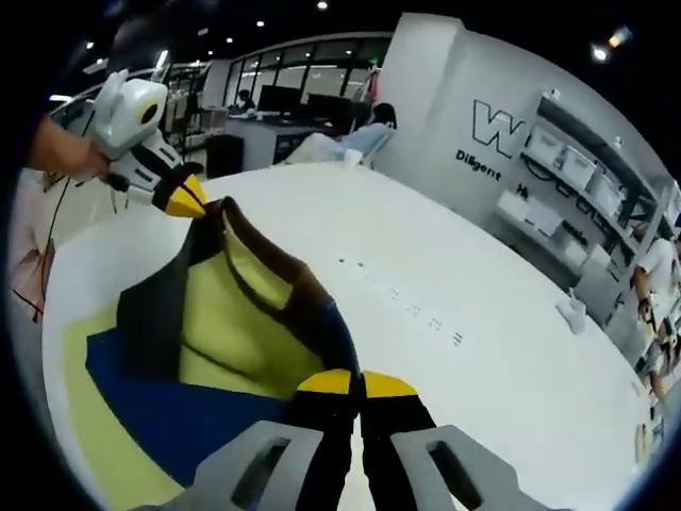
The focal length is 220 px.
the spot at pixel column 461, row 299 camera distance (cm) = 38.3
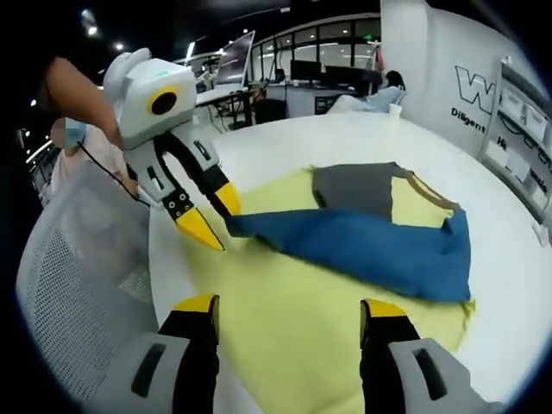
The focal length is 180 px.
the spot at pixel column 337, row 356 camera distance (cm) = 11.9
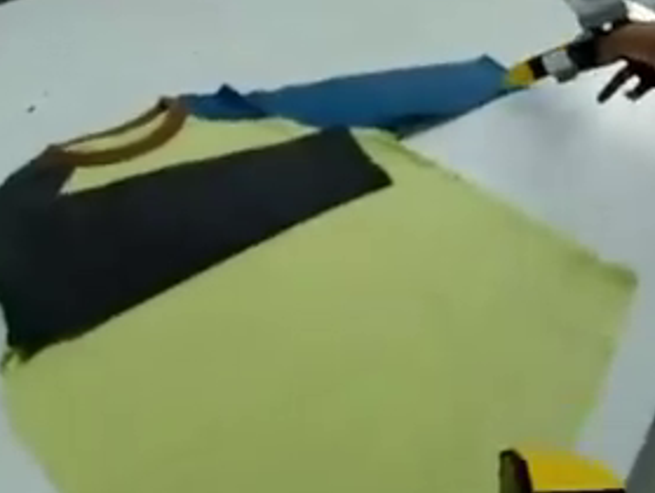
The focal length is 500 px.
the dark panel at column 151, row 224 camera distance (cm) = 32.5
